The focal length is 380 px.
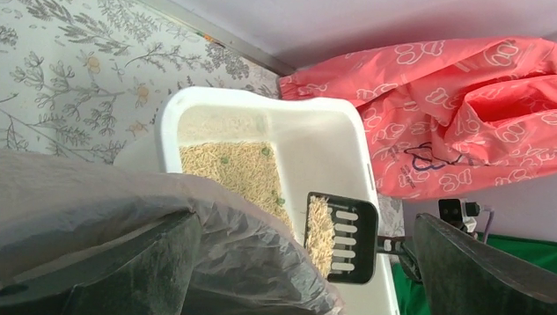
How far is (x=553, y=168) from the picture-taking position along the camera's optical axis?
26.97 inches

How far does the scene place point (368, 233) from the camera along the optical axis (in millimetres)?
451

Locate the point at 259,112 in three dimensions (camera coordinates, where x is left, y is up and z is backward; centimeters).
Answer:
(1.9, 4.7, -39.7)

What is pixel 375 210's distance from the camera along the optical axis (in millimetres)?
456

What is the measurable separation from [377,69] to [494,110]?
0.186m

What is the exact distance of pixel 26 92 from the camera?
0.363m

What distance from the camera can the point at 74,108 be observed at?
39.1cm

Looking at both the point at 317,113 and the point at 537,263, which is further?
the point at 537,263

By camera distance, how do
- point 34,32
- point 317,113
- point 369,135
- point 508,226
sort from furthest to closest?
point 508,226 → point 369,135 → point 317,113 → point 34,32

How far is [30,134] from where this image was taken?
0.360 metres

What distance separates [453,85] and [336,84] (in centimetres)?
17.0

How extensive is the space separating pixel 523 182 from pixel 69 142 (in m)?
0.842

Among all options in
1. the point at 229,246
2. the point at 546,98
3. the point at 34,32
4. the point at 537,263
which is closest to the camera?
the point at 229,246

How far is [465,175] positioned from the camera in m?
0.760

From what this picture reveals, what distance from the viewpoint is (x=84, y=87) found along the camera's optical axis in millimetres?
402

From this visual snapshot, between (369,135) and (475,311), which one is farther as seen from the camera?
(369,135)

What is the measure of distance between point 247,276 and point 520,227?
80.7cm

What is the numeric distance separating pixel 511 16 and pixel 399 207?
0.490 m

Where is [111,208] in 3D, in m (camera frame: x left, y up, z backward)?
(0.059, -0.018, -0.139)

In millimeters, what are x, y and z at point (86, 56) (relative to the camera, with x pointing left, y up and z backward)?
(197, 104, -411)

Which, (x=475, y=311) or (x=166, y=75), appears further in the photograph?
(x=166, y=75)

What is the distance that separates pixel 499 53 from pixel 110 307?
53.9 centimetres

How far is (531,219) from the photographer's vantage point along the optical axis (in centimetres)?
76.2
